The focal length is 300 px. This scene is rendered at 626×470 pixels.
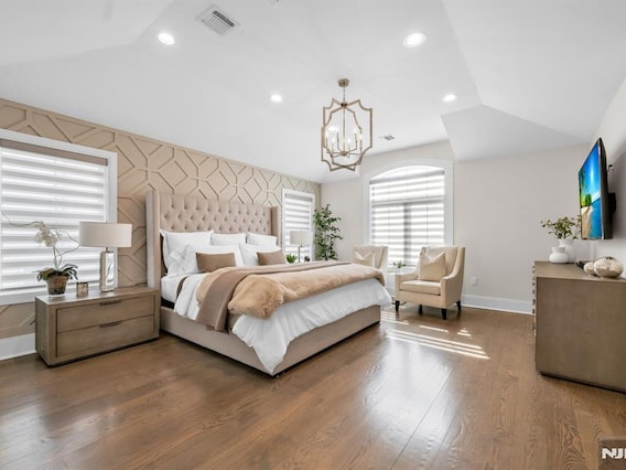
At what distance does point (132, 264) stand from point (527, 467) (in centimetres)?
400

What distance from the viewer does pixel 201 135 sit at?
416 cm

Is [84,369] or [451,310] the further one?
[451,310]

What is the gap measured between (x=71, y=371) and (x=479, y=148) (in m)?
5.43

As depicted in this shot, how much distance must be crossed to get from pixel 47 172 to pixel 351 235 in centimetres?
473

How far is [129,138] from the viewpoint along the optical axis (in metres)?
3.69

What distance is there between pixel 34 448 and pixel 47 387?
2.70ft

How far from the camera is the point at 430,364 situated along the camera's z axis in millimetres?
2655

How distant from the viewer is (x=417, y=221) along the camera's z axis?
17.8ft

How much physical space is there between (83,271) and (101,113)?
5.72 feet

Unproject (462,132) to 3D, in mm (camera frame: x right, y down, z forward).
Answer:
(2094, -1425, 4230)

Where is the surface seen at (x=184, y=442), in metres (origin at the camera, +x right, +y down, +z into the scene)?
(-0.70, 1.13, 1.66)

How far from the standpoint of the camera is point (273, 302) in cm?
233

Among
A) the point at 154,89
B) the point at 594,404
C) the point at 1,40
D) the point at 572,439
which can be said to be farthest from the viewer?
the point at 154,89

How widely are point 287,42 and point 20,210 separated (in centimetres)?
297

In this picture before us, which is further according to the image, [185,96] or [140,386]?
[185,96]

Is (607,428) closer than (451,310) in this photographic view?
Yes

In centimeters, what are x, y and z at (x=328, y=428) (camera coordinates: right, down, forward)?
(10, 113, 178)

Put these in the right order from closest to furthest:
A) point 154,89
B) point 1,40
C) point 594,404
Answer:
point 594,404, point 1,40, point 154,89

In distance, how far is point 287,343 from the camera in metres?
2.42

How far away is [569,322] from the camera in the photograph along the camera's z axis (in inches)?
91.9

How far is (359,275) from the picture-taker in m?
3.47

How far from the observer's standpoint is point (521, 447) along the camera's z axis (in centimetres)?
159
